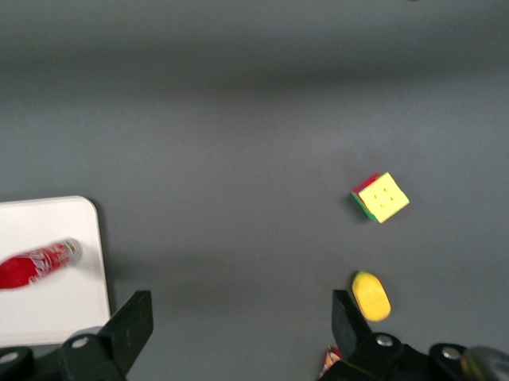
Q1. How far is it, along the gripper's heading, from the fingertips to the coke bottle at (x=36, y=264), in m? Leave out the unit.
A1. 0.282

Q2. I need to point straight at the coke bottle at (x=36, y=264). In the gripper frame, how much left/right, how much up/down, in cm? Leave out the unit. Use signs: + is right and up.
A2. [-32.0, -9.3]

